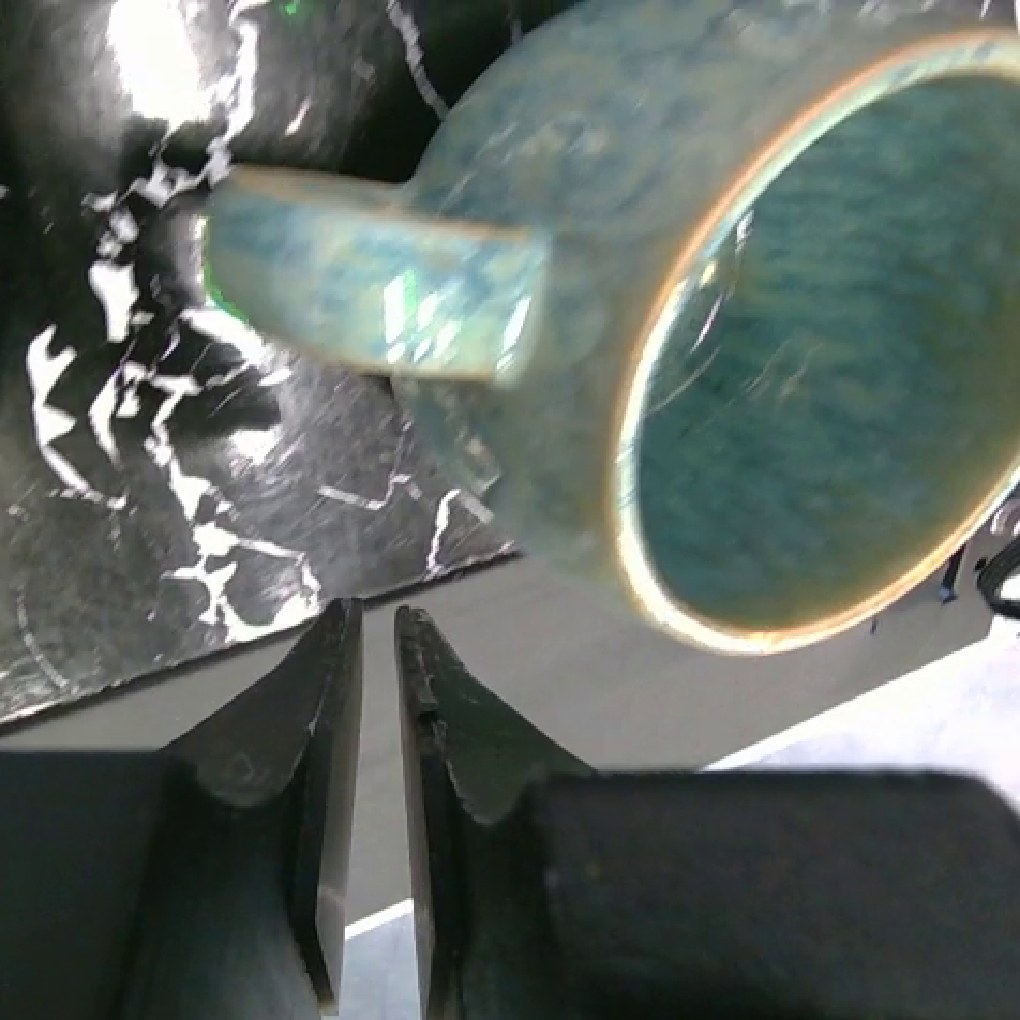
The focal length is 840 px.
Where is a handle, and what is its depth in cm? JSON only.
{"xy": [378, 288], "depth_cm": 9.9}
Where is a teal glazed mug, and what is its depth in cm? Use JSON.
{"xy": [697, 408], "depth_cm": 19.7}
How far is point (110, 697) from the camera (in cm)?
19.8
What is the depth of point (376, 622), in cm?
21.7
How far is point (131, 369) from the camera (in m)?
0.165
